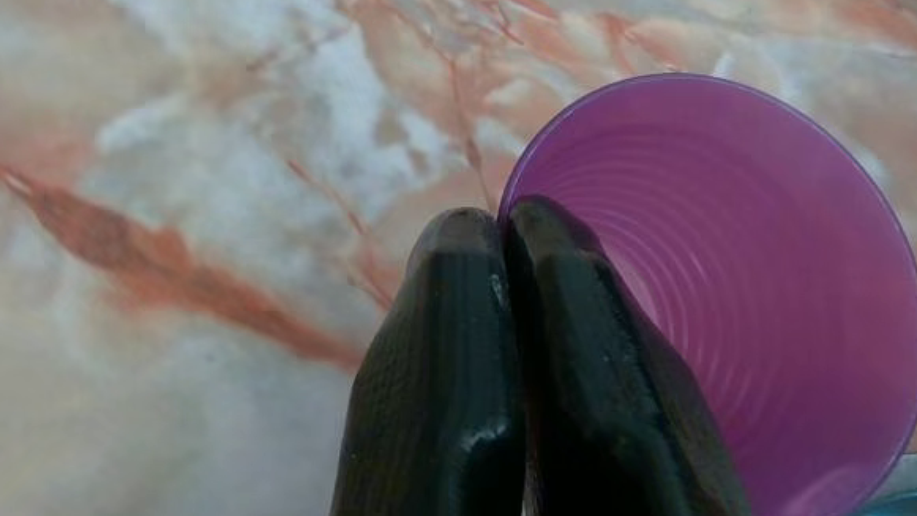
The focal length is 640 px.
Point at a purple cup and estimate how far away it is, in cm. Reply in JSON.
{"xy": [748, 232], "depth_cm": 14.2}
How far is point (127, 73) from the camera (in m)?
0.209
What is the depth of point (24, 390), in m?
0.152
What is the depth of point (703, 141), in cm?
13.6
